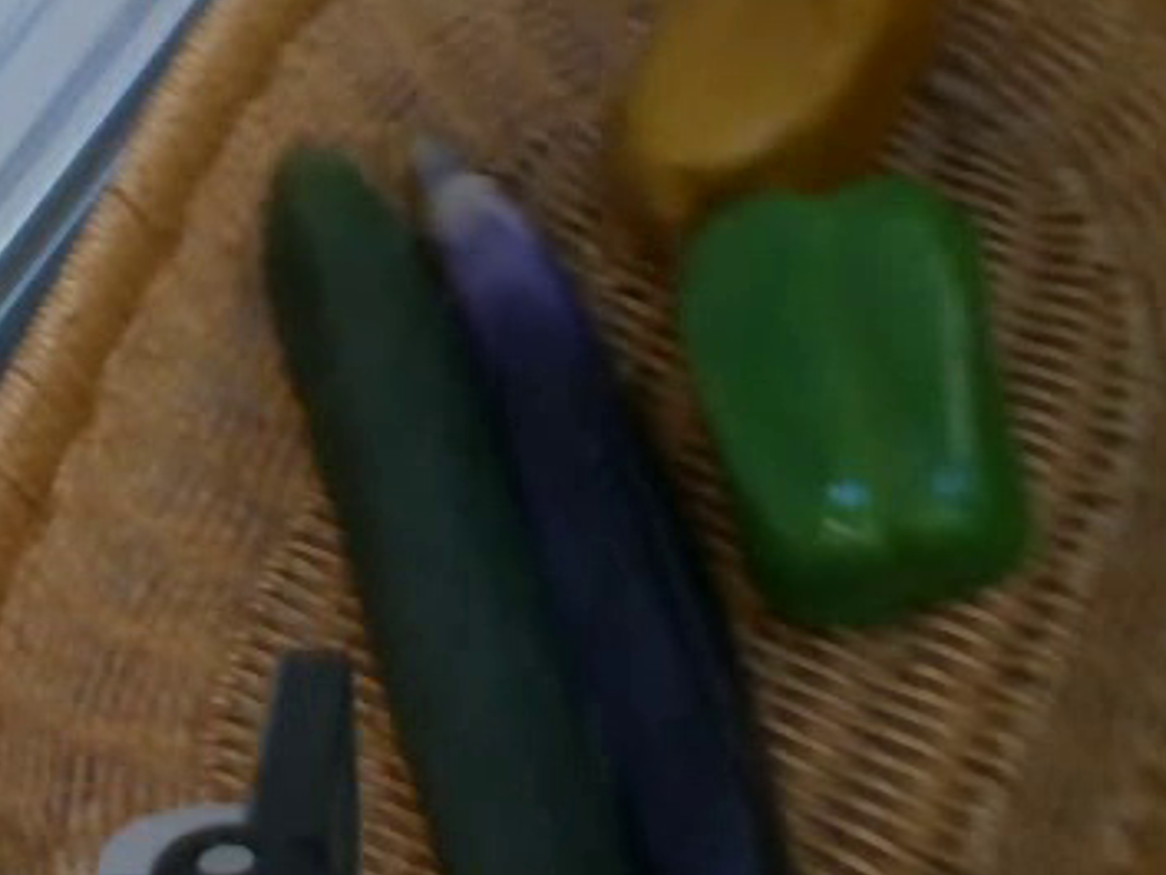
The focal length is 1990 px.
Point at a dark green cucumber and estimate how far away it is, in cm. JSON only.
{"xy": [404, 450], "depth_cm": 42.0}
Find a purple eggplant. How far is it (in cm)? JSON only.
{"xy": [632, 599], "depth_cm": 40.7}
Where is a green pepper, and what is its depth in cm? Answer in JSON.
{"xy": [830, 308], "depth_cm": 39.7}
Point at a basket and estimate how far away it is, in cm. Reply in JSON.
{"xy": [1161, 110], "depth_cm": 42.8}
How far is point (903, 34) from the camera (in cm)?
43.9
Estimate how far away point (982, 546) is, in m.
0.391
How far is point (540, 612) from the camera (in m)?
0.402
